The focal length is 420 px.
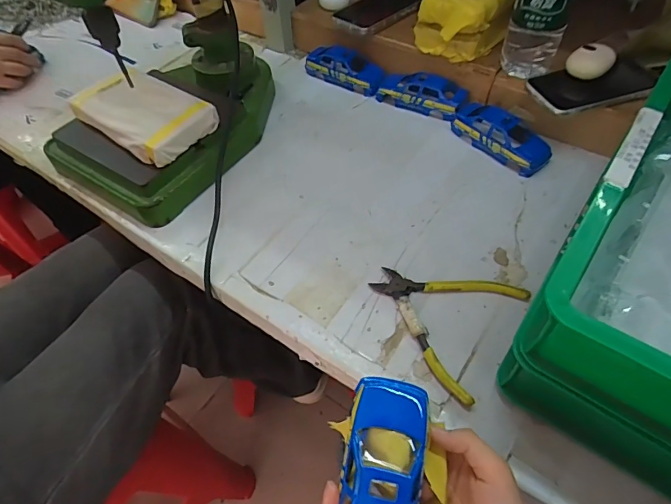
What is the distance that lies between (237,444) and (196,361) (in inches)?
20.83

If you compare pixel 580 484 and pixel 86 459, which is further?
pixel 86 459

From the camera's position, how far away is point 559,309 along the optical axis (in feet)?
0.816

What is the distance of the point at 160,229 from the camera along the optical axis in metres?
0.503

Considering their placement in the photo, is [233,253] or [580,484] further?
[233,253]

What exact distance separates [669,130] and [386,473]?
0.423m

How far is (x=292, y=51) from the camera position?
0.725m

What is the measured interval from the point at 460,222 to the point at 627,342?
10.55 inches

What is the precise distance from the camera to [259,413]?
107.8 centimetres

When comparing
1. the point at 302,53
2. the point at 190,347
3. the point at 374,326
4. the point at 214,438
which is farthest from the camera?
the point at 214,438

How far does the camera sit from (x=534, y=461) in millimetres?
339

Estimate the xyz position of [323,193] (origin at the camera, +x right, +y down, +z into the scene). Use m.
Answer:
(-0.015, -0.072, 0.522)

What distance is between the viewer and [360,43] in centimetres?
62.3

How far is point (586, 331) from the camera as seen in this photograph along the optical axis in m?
0.239

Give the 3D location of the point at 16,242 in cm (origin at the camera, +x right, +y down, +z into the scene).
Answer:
(-98.1, -2.9, 130.2)

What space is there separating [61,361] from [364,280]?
14.39 inches

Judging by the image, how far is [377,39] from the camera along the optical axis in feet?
1.991

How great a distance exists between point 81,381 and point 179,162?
28.0 centimetres

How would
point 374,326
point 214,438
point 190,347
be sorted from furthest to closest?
point 214,438, point 190,347, point 374,326

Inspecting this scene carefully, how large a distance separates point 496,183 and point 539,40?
0.179 metres

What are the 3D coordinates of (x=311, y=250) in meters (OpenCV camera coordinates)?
(-0.027, -0.002, 0.470)

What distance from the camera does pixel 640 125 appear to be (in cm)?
33.7

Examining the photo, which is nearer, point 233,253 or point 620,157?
point 620,157
